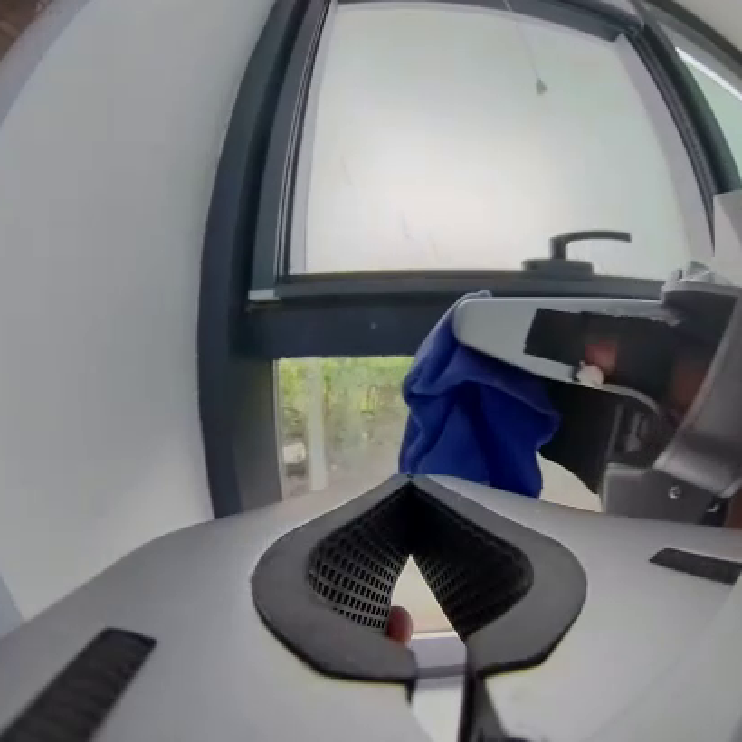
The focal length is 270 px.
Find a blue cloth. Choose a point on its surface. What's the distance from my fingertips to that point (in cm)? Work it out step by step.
Where the fingertips would meet: pixel (422, 465), depth ≈ 11.0 cm
Blue cloth: pixel (482, 417), depth ≈ 14.2 cm
Ahead = object depth − fingertip depth = 14.2 − 11.0 = 3.2 cm
Right of the fingertips ≈ 3.4 cm
Down from the fingertips ≈ -1.1 cm
Straight-line distance = √(ahead² + right² + down²) = √(3.2² + 3.4² + (-1.1)²) = 4.8 cm
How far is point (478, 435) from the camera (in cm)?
14.2
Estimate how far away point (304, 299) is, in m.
0.337
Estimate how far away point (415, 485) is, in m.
0.095
